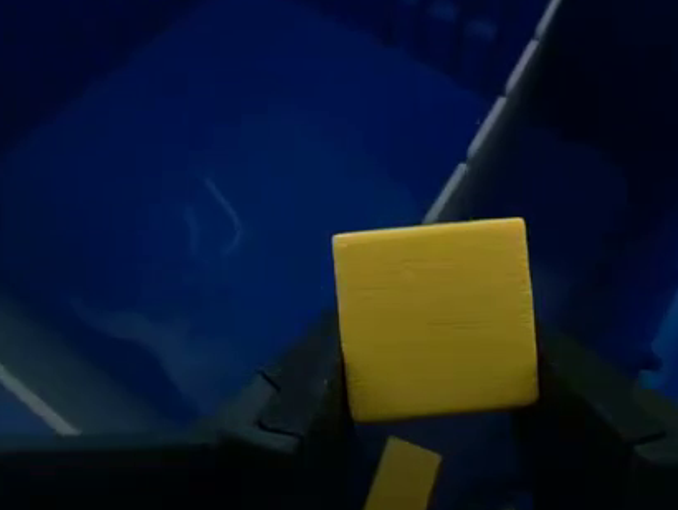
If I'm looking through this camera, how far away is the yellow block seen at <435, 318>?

Roughly 8.6 centimetres.

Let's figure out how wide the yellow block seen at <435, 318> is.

Somewhere near 3.1 centimetres.

